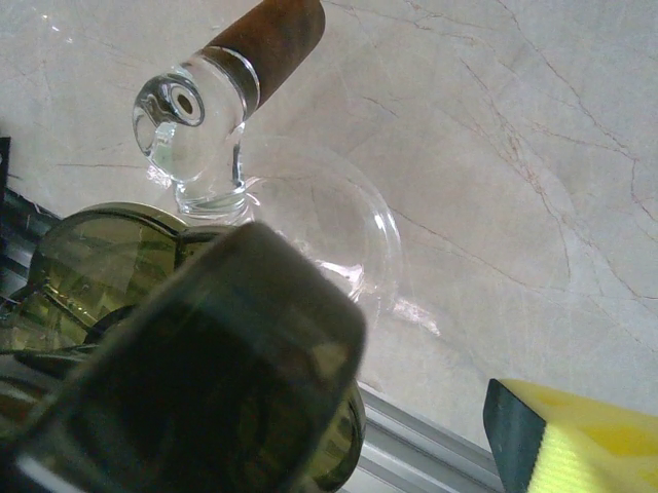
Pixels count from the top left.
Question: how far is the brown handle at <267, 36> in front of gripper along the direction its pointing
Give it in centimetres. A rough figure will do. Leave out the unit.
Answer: 6

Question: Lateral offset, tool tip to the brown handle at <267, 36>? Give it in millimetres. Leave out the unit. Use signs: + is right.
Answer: -17

